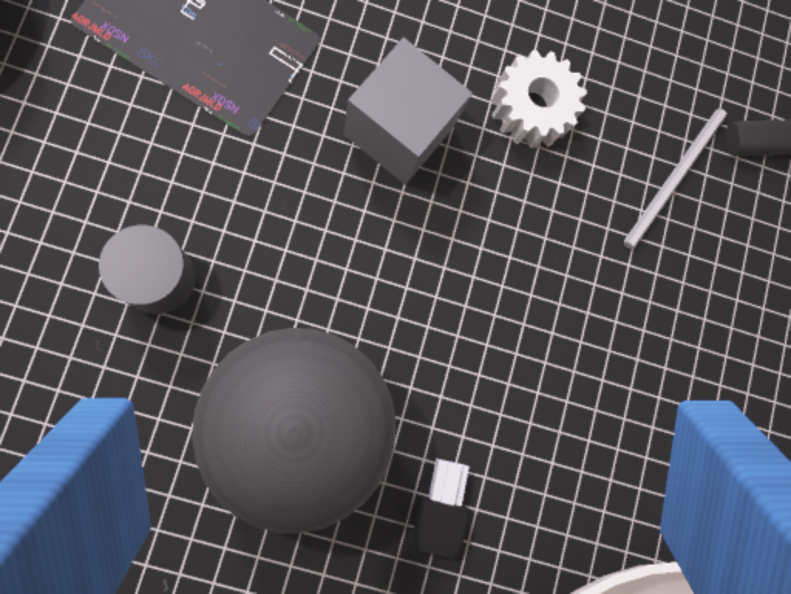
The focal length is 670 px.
[request] What three-part shift, in the hand's frame, reaches the driver bit? Answer in cm.
[reply] Right 11.6 centimeters, up 2.0 centimeters and forward 19.1 centimeters
[request] How much left-right adjustment before the fingers are lined up with the card? Answer in cm.
[reply] Left 8.1 centimeters
[request] Is the pointing axis of your fingers within 3.8 centimeters of the gear? Write 1 for yes and 0 for no.
[reply] 0
[request] What is the forward (approach-axis) distance from the jaw tips to the card? Answer in cm.
[reply] 19.1 centimeters
[request] Forward distance along the gripper's pointing direction, fingertips to the gear? Answer in cm.
[reply] 19.8 centimeters
[request] The plug at pixel column 759, row 138, left or right of the fingertips, and how much? Answer in cm.
[reply] Right 15.4 centimeters
